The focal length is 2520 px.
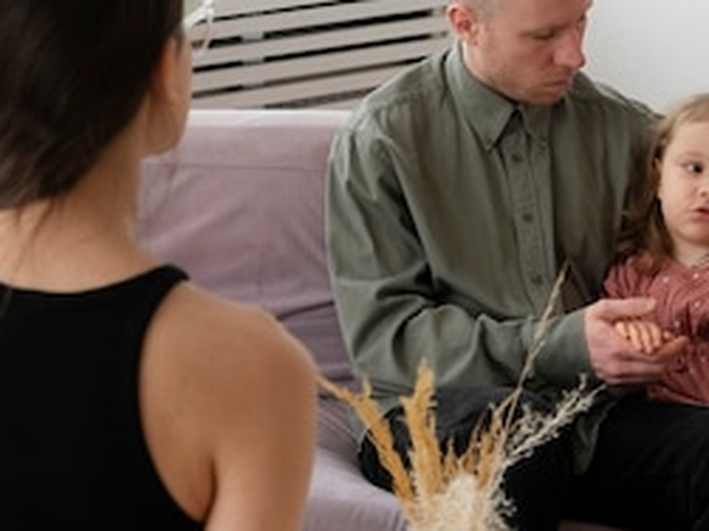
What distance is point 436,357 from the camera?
3.21 meters

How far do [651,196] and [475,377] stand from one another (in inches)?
15.0

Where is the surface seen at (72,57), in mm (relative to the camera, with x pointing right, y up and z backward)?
(-183, 135, -1638)

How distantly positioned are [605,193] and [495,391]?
372 mm

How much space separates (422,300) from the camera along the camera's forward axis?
10.7 ft

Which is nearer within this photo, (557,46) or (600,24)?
(557,46)

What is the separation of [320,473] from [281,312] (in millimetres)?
381

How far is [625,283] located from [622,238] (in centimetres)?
8

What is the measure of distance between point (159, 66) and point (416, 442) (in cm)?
64

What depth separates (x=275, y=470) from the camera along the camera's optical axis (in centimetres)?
166

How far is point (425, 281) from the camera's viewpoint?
3.31 metres

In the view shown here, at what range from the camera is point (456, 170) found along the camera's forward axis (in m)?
3.33

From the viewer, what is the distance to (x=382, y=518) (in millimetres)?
3069

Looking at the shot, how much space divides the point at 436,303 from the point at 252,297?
0.33 meters

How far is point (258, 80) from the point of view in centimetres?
502

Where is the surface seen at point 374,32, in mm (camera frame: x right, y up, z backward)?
(41, 479, -5201)

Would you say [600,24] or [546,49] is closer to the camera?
[546,49]

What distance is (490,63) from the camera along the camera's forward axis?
333cm

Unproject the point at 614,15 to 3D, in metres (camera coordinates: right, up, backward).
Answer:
(0.54, 0.52, -5.25)

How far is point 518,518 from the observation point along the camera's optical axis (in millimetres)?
3020
